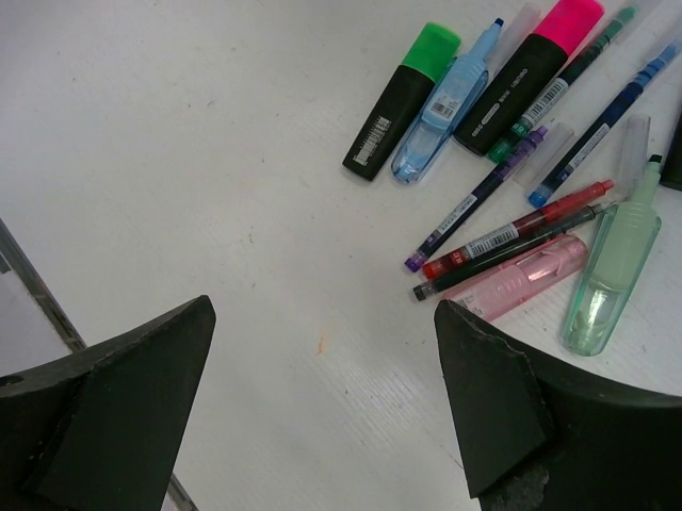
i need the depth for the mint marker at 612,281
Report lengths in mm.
220

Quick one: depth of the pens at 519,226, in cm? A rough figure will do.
24

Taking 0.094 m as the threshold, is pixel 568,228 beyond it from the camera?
Yep.

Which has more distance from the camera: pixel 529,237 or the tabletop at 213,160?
tabletop at 213,160

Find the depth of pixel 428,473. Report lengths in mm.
245

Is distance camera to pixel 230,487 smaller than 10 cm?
Nope.

